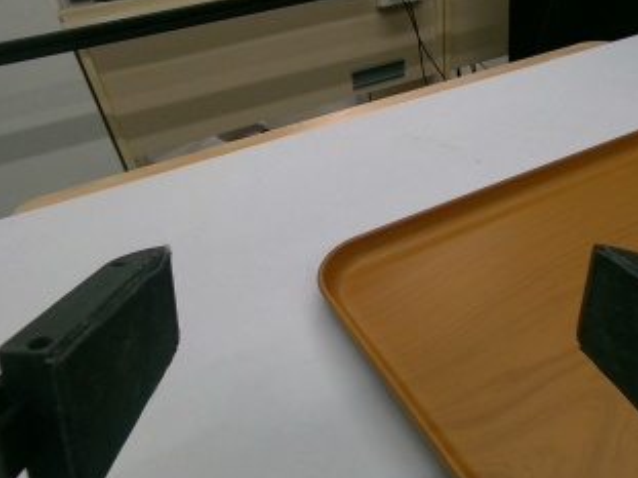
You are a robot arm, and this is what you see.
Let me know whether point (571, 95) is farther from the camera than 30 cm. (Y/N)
Y
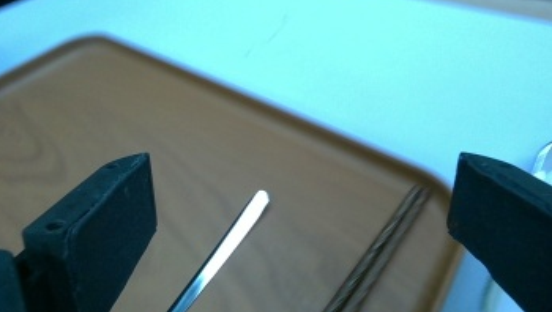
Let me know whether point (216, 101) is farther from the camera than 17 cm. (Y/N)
Y
